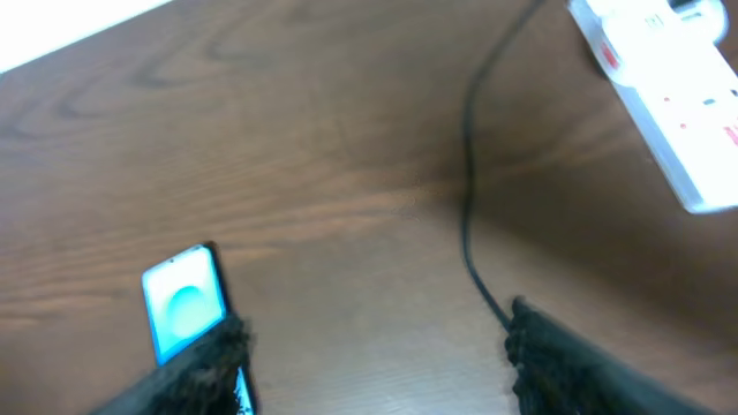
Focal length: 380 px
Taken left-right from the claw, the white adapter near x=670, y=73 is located 21.9 cm to the right.
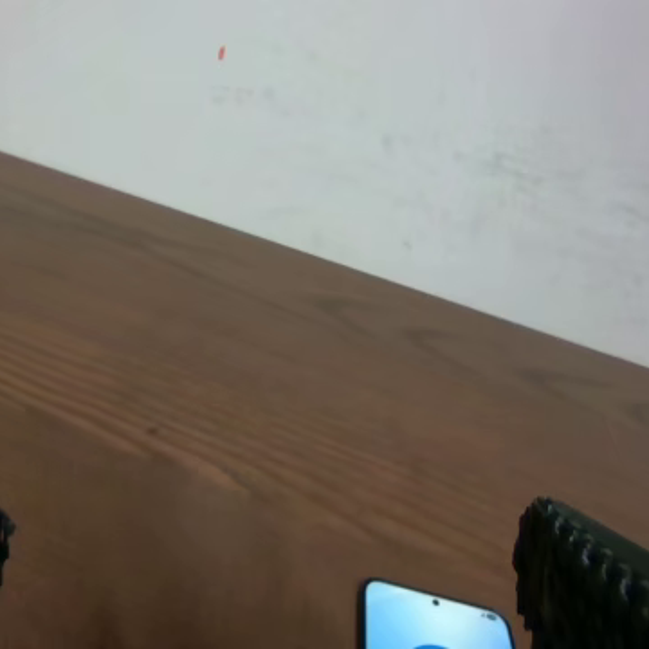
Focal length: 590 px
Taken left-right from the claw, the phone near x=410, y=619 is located 7.0 cm to the right.
